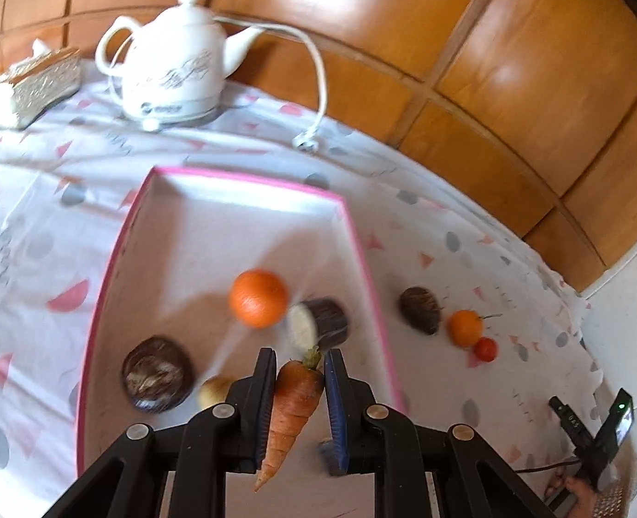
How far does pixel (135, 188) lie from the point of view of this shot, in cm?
22.7 cm
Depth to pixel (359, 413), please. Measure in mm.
80 mm
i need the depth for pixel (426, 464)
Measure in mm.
63 mm
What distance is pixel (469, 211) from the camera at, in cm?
47.1 cm
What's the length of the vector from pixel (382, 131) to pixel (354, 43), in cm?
16.1 cm
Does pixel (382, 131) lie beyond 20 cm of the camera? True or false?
true
